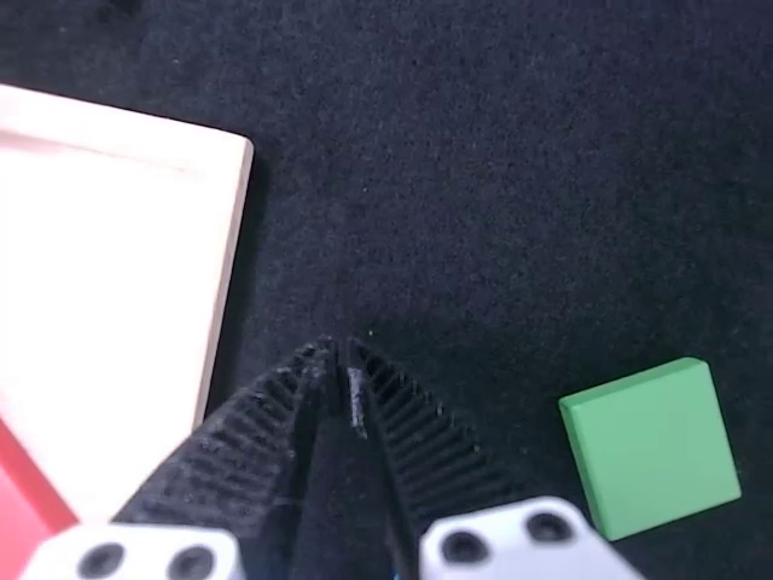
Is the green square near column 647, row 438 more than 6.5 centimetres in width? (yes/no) no
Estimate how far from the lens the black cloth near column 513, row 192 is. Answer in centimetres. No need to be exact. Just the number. 14
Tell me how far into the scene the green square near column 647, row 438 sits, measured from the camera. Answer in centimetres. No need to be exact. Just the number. 13
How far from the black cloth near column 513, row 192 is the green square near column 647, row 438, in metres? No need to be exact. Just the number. 0.07
